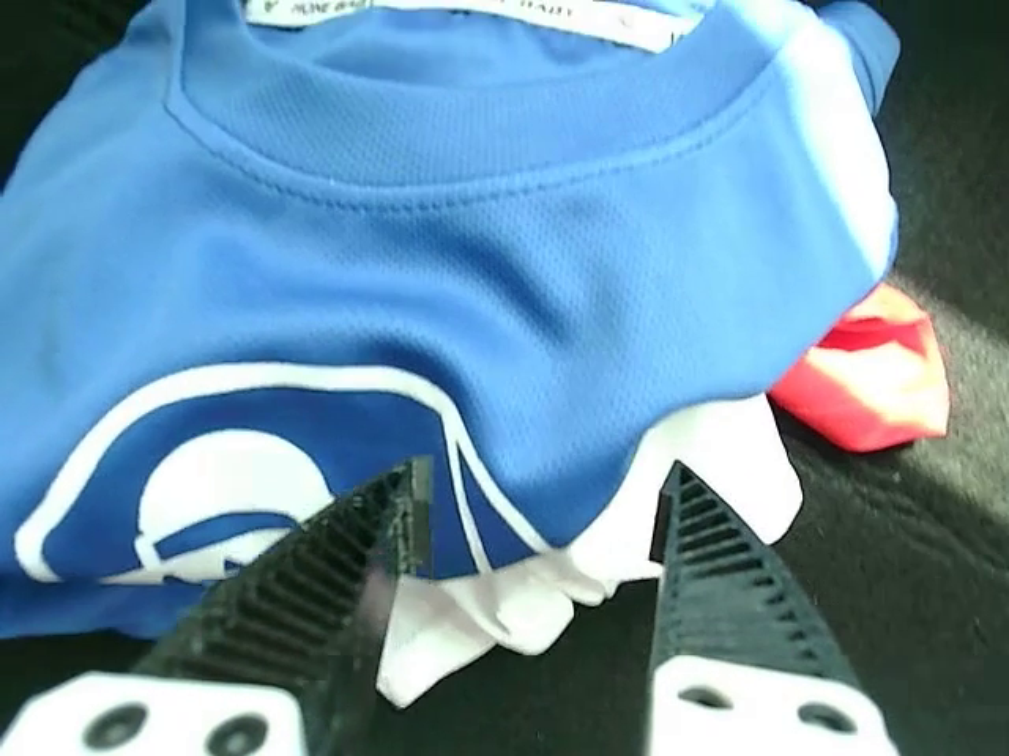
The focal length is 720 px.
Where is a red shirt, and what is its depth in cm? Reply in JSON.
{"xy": [867, 378], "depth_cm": 21.0}
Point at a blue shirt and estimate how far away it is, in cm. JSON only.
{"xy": [393, 266], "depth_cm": 15.4}
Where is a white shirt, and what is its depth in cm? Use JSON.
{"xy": [521, 607], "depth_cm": 20.8}
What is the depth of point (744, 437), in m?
0.193
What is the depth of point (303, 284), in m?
0.154
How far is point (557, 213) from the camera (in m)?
0.150
